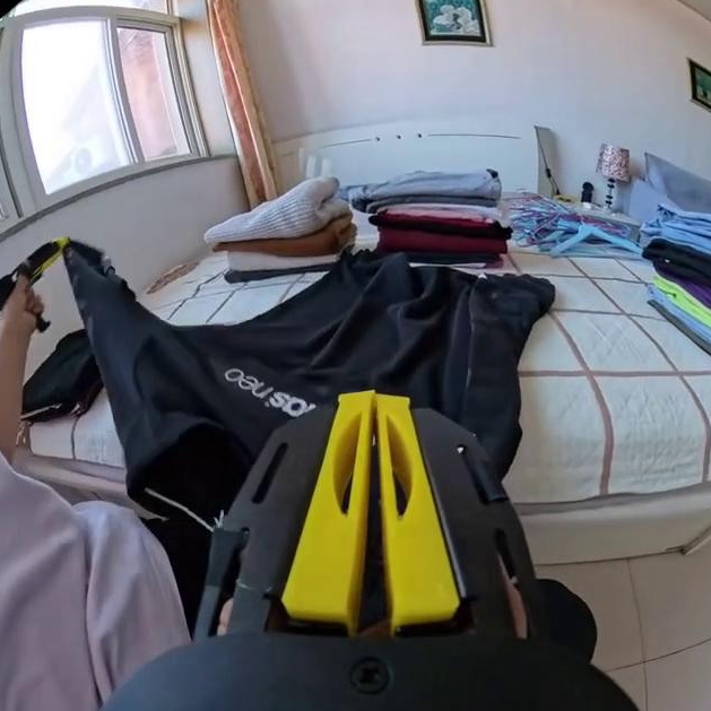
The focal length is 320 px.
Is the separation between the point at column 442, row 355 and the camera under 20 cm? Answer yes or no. no
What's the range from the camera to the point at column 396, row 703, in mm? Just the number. 28
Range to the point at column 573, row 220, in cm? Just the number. 92
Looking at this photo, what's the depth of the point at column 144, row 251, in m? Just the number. 1.27
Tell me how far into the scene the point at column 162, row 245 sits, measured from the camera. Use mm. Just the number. 1378
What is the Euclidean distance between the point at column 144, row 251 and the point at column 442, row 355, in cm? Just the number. 145
